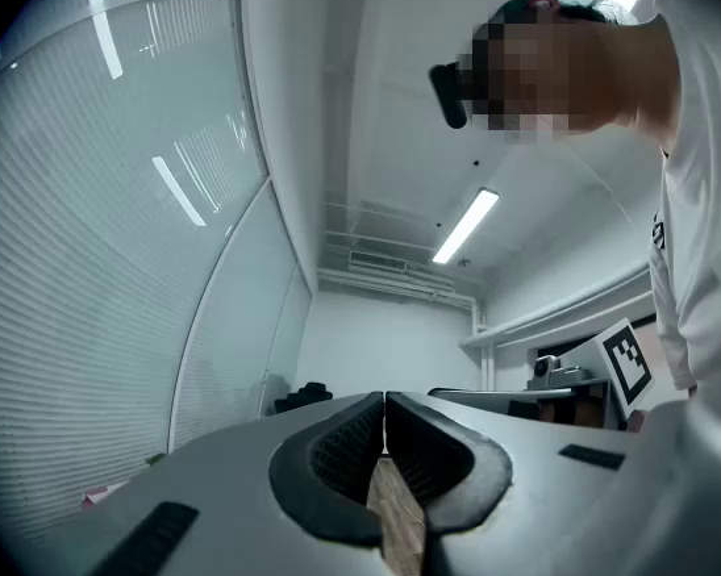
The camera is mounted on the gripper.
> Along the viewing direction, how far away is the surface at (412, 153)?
about 1.870 meters
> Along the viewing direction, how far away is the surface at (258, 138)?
about 0.959 meters
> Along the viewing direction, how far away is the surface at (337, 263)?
about 3.480 meters
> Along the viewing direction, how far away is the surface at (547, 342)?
about 1.905 meters
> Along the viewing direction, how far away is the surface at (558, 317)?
about 1.684 meters
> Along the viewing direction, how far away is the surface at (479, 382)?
about 2.962 meters
